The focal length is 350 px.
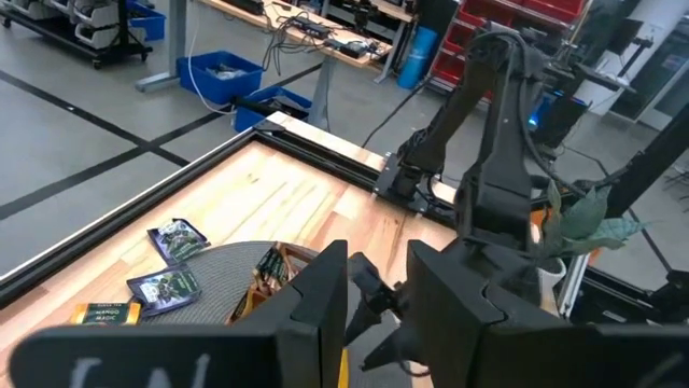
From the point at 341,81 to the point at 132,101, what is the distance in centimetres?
218.5

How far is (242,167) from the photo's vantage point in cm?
71.9

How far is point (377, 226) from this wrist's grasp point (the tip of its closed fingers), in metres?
0.593

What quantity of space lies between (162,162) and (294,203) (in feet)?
5.332

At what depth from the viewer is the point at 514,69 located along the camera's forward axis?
419mm

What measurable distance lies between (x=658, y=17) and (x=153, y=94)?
4.596m

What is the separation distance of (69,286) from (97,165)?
1.705m

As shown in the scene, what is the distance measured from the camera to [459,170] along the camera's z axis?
3042 mm

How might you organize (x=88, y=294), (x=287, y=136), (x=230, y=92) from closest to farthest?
1. (x=88, y=294)
2. (x=287, y=136)
3. (x=230, y=92)

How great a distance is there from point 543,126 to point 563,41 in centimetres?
86.8

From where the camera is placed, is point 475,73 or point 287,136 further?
point 287,136

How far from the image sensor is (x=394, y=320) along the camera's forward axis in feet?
1.725

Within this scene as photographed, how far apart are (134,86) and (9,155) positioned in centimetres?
104.8

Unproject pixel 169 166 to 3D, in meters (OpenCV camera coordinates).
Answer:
(-1.006, -0.174, 1.964)

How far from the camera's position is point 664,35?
3376 mm

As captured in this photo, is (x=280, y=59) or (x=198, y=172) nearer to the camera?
(x=198, y=172)

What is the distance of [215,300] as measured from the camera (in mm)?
468

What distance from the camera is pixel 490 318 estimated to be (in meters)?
0.061

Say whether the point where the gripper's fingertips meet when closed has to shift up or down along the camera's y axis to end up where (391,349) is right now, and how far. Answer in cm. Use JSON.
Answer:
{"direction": "down", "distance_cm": 15.3}

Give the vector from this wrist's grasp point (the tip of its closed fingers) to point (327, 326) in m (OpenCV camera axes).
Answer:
(-0.014, 0.005, -0.043)

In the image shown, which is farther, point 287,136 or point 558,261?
point 287,136

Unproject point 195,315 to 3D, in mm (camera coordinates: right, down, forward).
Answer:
(-194, 151, 443)

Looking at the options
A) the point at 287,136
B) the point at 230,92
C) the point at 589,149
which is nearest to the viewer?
the point at 287,136

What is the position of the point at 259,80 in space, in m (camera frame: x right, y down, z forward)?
(-0.739, -0.988, 2.941)

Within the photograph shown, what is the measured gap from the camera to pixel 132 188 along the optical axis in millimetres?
1753

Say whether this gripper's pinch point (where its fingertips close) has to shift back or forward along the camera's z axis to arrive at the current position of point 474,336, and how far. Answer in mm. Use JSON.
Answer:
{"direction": "back", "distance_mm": 47}

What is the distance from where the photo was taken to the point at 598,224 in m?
0.562
